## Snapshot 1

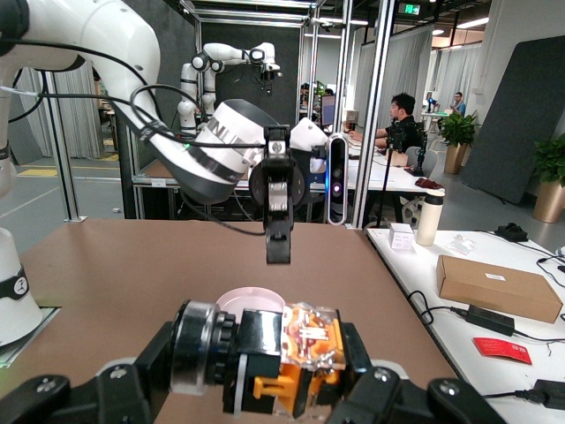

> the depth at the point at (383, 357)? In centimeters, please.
76.7 cm.
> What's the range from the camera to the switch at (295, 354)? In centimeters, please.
12.1 cm.
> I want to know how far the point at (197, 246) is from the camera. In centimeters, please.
119.6 cm.
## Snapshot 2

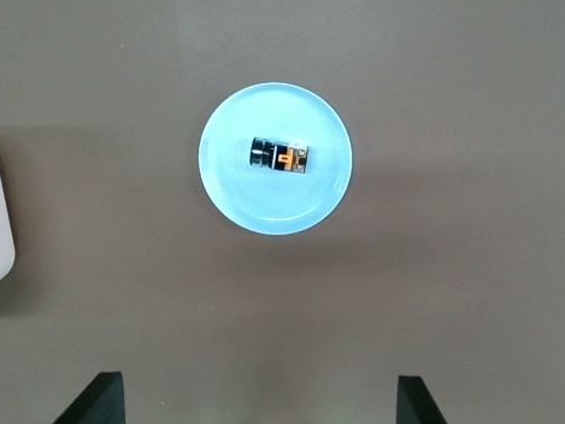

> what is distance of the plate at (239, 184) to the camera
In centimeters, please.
59.0 cm.
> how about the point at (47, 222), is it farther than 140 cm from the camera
No.
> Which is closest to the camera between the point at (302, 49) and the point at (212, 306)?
The point at (302, 49).
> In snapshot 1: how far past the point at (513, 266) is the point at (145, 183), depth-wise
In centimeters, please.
64.2 cm.
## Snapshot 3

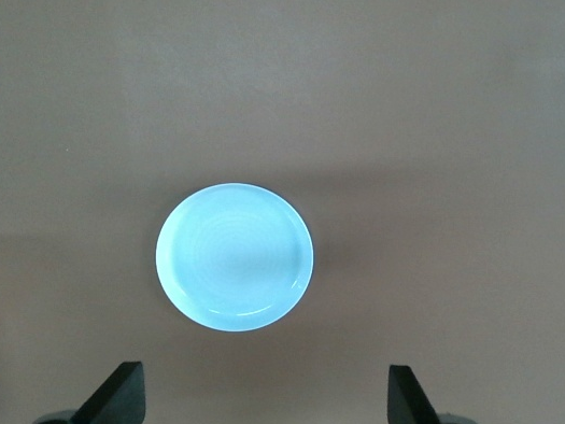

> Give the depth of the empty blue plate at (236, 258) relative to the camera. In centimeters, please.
51.0 cm.
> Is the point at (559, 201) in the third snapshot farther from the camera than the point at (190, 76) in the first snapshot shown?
No.
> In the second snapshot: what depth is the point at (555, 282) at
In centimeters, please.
60.7 cm.
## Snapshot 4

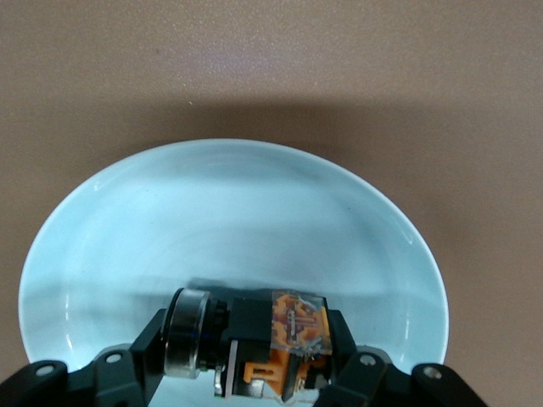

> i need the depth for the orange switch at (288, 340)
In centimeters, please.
12.5 cm.
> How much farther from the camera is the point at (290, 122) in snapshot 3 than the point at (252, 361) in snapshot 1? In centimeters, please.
36.4 cm.
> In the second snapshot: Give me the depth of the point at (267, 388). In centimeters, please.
67.2 cm.
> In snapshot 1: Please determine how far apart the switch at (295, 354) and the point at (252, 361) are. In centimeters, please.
1.5 cm.
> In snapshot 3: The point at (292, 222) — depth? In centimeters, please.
50.1 cm.
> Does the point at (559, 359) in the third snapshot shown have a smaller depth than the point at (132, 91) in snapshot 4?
No.
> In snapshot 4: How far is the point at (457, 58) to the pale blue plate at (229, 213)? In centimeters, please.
10.8 cm.
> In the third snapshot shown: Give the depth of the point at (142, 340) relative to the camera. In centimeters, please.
52.9 cm.
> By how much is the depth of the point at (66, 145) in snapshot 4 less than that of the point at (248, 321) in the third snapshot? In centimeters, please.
38.4 cm.
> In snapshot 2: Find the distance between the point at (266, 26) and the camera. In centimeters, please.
54.2 cm.
